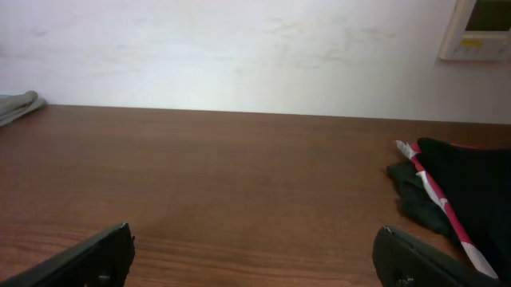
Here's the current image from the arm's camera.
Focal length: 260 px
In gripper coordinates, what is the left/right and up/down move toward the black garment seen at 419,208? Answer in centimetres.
right by 21.5 cm / down by 14.6 cm
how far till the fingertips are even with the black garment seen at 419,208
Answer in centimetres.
19.8 cm
